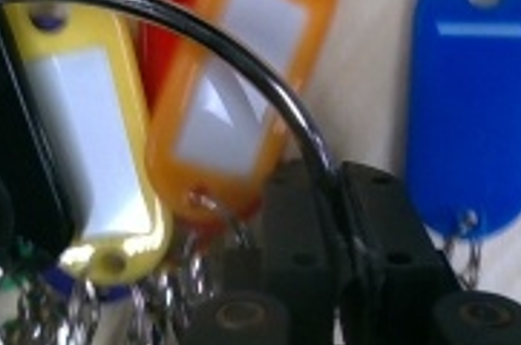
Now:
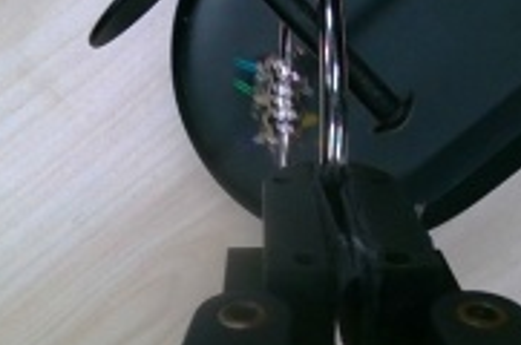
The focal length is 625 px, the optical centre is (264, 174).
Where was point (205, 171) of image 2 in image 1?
out of view
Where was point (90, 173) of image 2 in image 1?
out of view
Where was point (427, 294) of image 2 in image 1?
on the gripper
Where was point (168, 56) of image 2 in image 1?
out of view
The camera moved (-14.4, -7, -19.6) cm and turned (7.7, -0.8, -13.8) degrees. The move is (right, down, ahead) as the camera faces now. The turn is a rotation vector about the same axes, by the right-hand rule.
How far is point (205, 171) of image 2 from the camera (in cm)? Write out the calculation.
Same point in image 1: out of view, so can't triangulate
Estimated depth ≈ 28.2 cm
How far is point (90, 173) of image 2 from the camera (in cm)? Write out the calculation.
Same point in image 1: out of view, so can't triangulate
Estimated depth ≈ 28.1 cm
